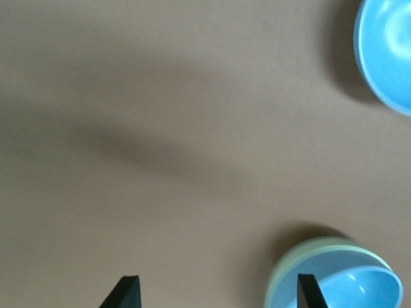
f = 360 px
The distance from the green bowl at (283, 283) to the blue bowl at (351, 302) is 9.0 centimeters.
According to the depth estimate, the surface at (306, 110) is 33.6 centimeters from the camera.
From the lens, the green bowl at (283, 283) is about 32.1 centimeters away.
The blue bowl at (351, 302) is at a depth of 35.2 centimeters.
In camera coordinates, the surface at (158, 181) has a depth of 35.8 centimeters.
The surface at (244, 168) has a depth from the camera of 35.4 centimeters.
